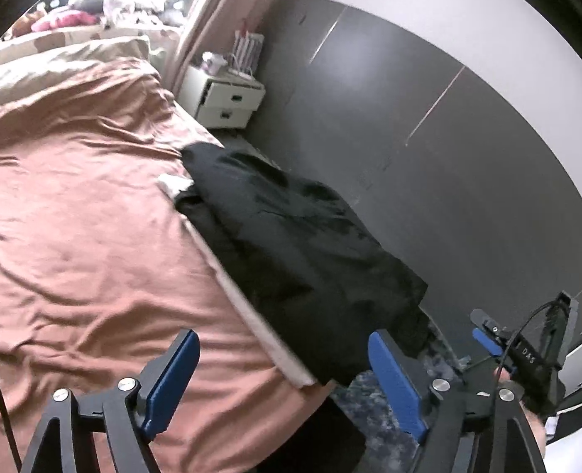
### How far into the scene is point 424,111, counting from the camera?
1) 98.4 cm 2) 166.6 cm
1) 98.4 cm

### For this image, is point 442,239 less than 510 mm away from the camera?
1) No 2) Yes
1) No

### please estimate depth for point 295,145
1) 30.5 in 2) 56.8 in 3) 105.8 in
2) 56.8 in

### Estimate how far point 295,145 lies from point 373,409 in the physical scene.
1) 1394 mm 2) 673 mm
1) 1394 mm

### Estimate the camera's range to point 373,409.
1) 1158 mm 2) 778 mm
2) 778 mm

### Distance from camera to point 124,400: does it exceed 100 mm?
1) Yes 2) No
2) No

